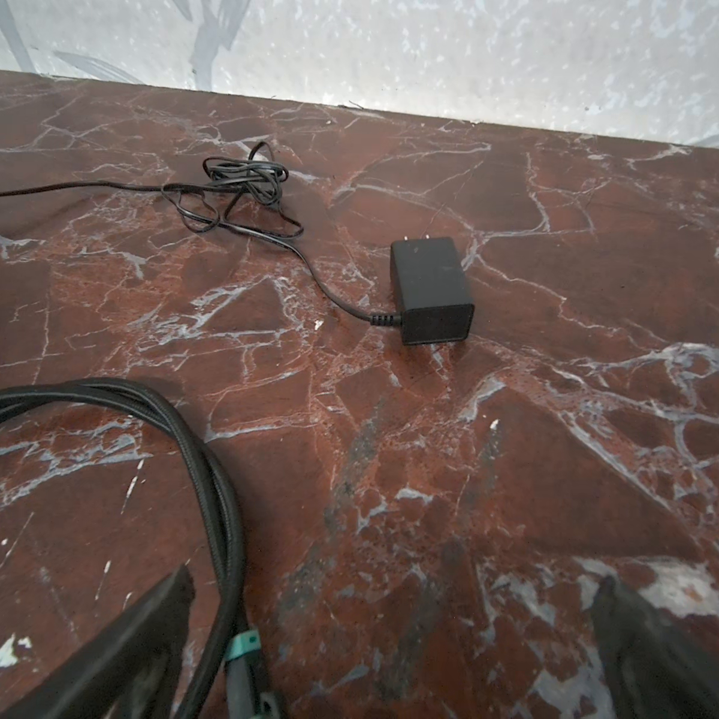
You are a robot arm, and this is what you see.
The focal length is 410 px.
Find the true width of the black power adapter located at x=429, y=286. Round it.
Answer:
To grasp the black power adapter located at x=429, y=286, the gripper must open about 4cm.
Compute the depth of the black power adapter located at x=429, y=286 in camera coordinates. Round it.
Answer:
The distance from the camera to the black power adapter located at x=429, y=286 is 20cm.
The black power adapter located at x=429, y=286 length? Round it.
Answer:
Lengthwise, the black power adapter located at x=429, y=286 comes in at around 5cm.
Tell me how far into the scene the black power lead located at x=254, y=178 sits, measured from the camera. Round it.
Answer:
The depth at the black power lead located at x=254, y=178 is 27cm.
